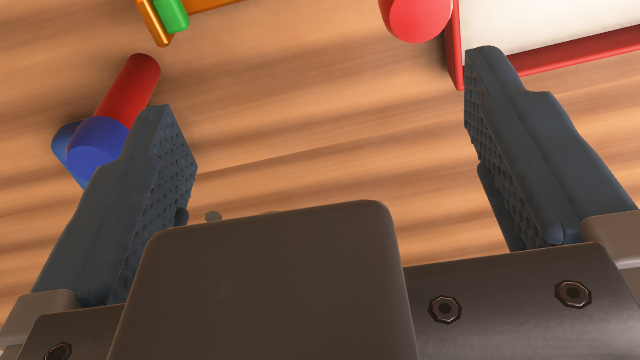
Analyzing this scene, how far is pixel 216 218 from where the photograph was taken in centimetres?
6.2

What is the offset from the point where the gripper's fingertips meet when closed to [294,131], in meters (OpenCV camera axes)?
(-0.018, -0.012, 0.180)

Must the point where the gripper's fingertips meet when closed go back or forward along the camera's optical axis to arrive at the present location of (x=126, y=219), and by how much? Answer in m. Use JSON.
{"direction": "back", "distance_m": 0.043}

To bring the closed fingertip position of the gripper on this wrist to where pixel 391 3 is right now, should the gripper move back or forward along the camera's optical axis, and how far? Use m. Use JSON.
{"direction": "forward", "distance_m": 0.023}

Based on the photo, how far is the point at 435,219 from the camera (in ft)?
1.317

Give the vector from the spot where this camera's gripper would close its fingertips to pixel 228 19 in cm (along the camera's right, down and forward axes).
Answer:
(-5.5, -7.4, 12.4)

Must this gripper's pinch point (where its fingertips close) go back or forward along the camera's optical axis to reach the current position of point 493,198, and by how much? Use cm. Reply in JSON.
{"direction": "back", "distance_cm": 3.1}

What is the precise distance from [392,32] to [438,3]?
2.0 centimetres

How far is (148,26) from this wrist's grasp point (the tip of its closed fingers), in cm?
13.0

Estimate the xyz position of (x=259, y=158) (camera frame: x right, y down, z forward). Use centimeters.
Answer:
(-4.6, -1.6, 35.2)

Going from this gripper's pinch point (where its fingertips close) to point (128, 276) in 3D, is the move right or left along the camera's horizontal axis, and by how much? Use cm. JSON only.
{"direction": "left", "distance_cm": 4.6}

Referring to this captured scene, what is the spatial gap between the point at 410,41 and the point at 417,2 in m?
0.016

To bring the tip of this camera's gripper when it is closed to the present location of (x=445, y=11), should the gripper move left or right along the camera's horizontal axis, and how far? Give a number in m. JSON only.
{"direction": "right", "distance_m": 0.049}

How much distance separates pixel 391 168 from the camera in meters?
0.362

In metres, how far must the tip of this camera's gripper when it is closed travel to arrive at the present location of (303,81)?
0.159

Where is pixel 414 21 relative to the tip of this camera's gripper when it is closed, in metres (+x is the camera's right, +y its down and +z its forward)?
(0.037, -0.040, 0.027)

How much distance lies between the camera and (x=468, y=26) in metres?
0.283

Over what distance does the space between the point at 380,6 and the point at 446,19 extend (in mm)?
27

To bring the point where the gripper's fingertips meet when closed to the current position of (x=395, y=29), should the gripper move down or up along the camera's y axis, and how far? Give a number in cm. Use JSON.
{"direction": "up", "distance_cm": 3.7}

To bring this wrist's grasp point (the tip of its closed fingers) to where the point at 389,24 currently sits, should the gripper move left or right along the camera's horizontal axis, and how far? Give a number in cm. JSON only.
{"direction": "right", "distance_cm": 2.8}
